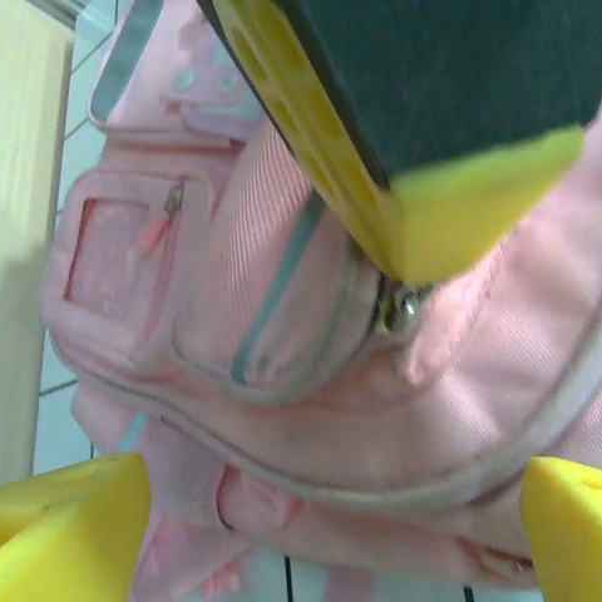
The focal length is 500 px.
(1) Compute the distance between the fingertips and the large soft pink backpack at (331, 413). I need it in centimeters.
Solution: ~6.9 cm.
